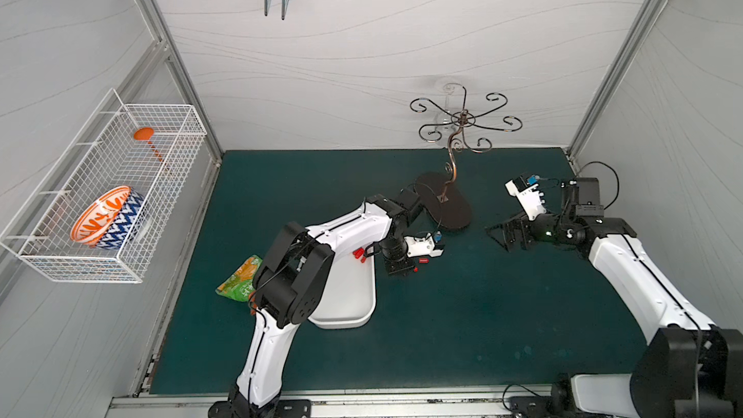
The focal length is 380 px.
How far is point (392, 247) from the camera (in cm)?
80.7
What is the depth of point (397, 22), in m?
0.930
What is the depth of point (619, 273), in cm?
54.2
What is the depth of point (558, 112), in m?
1.164
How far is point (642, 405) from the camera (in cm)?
46.0
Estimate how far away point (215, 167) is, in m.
1.252
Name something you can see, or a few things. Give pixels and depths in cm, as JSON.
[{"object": "orange blue patterned bowl", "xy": [106, 225], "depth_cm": 58.1}, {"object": "orange spoon in basket", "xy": [145, 133], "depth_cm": 81.2}, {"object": "metal scroll hook stand", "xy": [439, 193], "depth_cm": 108.6}, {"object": "white wire basket", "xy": [100, 211], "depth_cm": 66.1}]
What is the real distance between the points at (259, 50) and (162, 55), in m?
0.229
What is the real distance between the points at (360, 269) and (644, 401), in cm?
63.3
